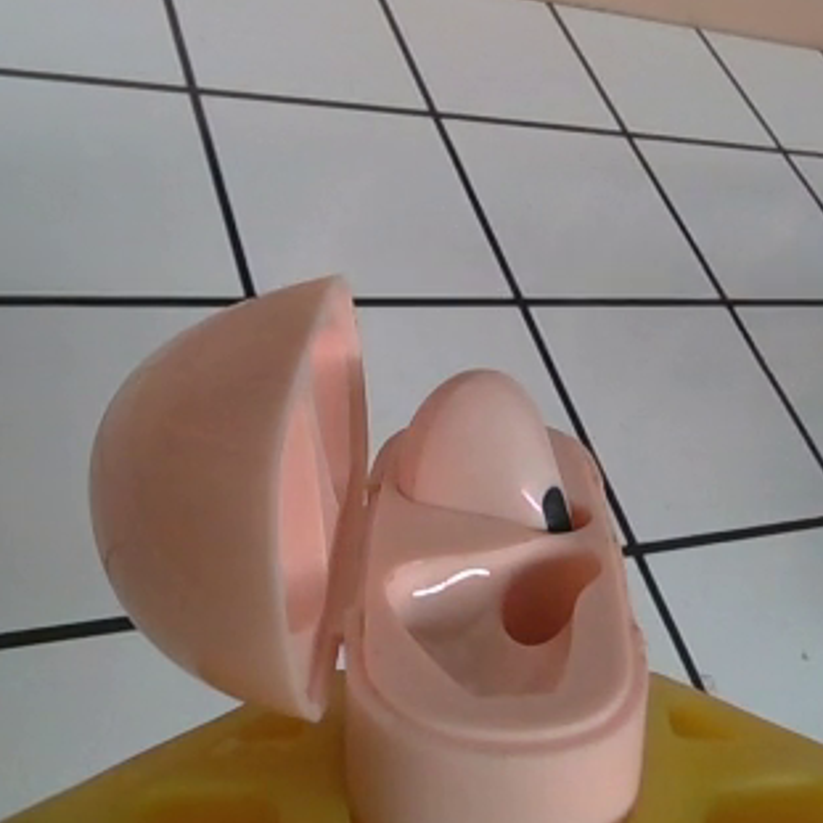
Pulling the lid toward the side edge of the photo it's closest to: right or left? Left.
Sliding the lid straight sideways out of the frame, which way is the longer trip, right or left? Right.
